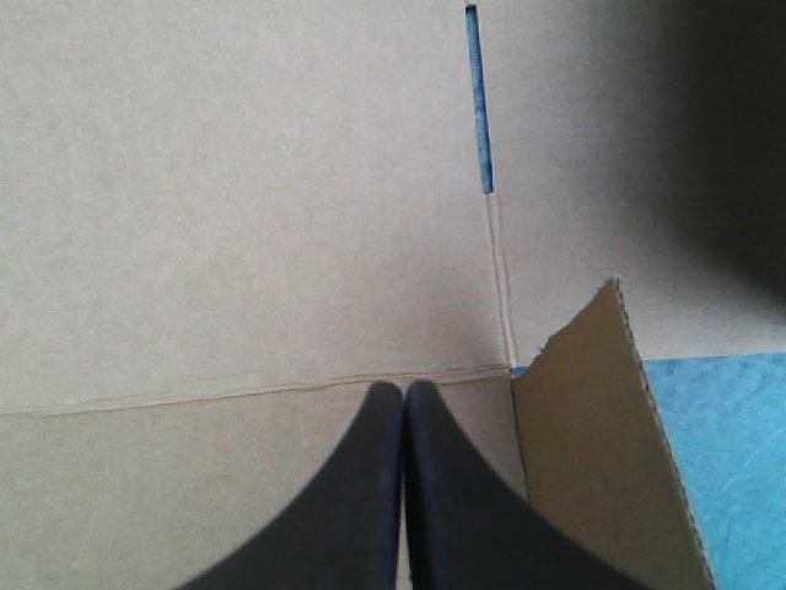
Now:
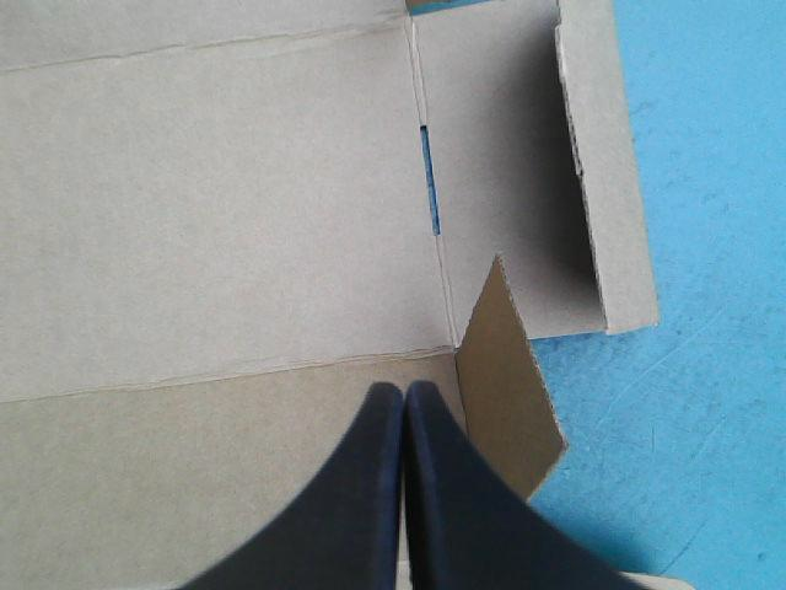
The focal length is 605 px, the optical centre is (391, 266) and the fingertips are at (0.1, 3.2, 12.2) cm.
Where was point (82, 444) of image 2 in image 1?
out of view
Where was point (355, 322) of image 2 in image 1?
[359, 326]
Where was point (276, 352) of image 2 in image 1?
[243, 366]
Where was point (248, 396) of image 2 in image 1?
[202, 433]
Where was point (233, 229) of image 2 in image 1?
[171, 180]
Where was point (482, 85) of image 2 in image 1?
out of view
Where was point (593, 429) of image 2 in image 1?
[719, 491]
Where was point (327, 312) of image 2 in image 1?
[317, 310]
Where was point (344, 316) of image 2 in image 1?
[342, 316]
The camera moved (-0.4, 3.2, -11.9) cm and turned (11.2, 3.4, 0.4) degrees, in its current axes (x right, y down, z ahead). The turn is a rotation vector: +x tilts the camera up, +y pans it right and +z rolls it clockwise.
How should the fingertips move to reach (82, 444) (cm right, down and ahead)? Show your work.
In image 1: out of view, so can't triangulate
Estimated depth ≈ 31.7 cm
Right of the camera ≈ -16.0 cm
Down from the camera ≈ 9.2 cm
From the fingertips = (right, down, depth) - fingertips = (-16.0, 9.2, 31.7) - (0.1, 3.2, 12.2) = (-16.1, 6.0, 19.5) cm
Between the fingers? no
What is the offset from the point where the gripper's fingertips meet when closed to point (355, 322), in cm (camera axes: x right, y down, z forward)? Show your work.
In image 1: (359, 326)
Lens distortion: small
Without the rotation = (359, 326) rotated by (-11.2, -3.4, -0.4) degrees = (322, 450)
Parallax in y = 450 - 322 = 128 px
Pixels from centre = 450 - 266 = 184 px
Depth = (focal length · move down - pixels from centre · move ahead) / parallax = (605 · 3.2 - 184 · (-11.9)) / 128 = (1936 - (-2189.6)) / 128 = 4125.6 / 128 = 32.2 cm
Right of the camera = (x - centre x) · depth / focal length = (355 - 391) · 32.2 / 605 = -1.9 cm
Down from the camera = (y - centre y) · depth / focal length = (322 - 266) · 32.2 / 605 = 3.0 cm
From the fingertips = (right, down, depth) - fingertips = (-1.9, 3.0, 32.2) - (0.1, 3.2, 12.2) = (-2.0, -0.2, 20.0) cm
Between the fingers? no
